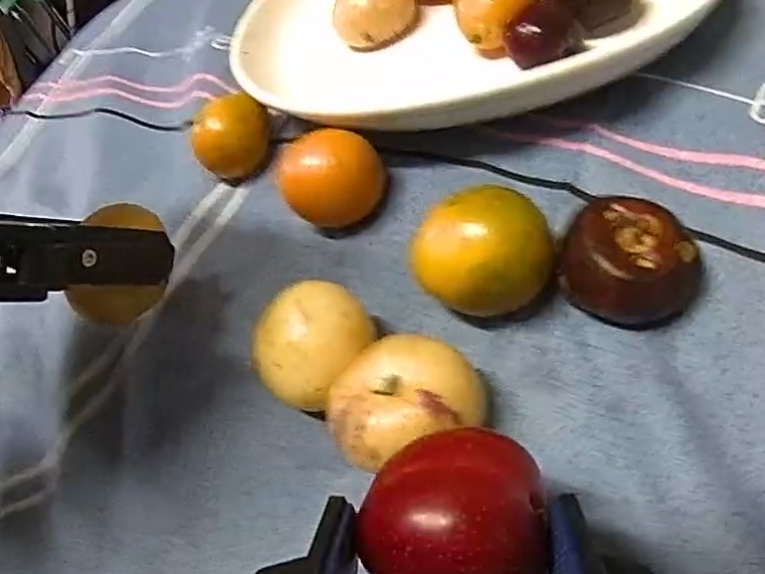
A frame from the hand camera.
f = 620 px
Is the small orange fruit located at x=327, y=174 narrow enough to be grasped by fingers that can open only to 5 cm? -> yep
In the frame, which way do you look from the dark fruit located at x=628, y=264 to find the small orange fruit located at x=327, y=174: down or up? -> up
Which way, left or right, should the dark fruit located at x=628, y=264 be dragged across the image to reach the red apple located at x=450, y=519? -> left
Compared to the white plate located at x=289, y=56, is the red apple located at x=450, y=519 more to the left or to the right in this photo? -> right
